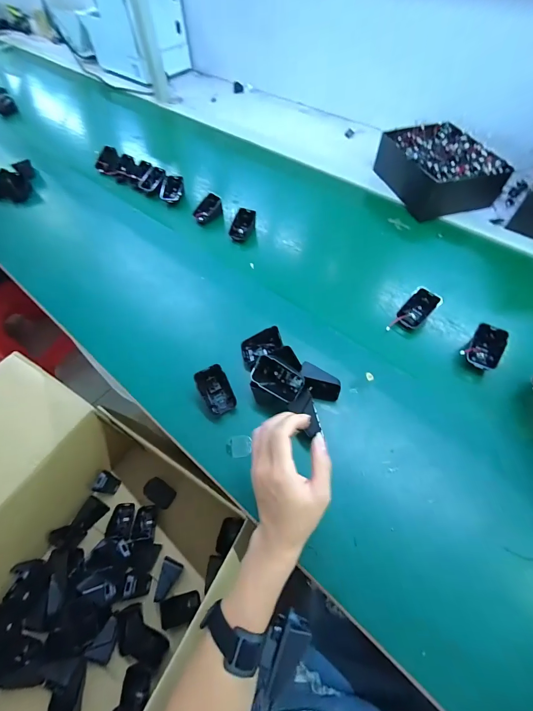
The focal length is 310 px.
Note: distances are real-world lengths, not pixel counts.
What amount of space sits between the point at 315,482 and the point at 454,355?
0.331 m

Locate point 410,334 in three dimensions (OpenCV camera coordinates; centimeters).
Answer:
(24.3, -3.7, 52.5)

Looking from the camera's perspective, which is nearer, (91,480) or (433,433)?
(433,433)

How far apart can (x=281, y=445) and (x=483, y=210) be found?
2.466 ft

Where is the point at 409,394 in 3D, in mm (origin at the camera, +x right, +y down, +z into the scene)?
(215, 57, 472)

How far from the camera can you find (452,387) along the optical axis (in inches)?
18.71

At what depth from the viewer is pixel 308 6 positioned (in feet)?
3.698

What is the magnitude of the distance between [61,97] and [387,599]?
2.969 metres

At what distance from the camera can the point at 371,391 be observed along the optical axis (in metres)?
0.475

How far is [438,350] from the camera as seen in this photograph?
50.9cm

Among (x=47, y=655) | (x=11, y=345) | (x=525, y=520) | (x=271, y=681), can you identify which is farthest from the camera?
(x=11, y=345)

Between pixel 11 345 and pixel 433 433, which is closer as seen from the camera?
pixel 433 433

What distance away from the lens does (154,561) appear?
64.3 cm

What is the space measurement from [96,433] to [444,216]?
0.872 m

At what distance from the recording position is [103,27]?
1.044 m

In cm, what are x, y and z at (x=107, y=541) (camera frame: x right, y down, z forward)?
(-32.4, 37.8, 64.5)

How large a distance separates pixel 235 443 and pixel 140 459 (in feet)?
1.257

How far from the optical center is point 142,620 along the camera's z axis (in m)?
0.586

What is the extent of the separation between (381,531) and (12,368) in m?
0.651

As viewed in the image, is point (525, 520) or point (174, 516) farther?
point (174, 516)

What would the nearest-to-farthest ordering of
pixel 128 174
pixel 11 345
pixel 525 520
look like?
pixel 525 520 < pixel 128 174 < pixel 11 345

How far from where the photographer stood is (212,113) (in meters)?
1.021

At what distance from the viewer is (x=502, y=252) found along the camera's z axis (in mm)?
628
